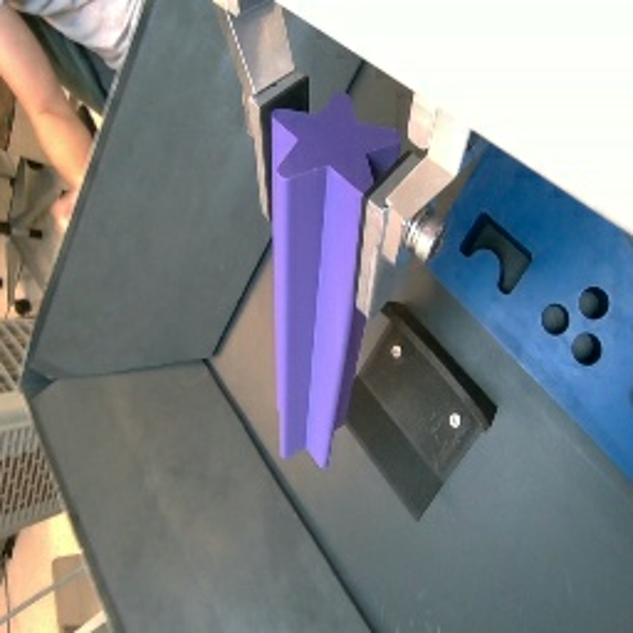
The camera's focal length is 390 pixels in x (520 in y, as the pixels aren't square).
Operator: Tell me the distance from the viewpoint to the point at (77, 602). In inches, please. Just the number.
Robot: 26.4
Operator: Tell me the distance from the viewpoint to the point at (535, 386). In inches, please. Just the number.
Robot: 13.7
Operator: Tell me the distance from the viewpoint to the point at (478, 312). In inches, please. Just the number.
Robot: 12.8
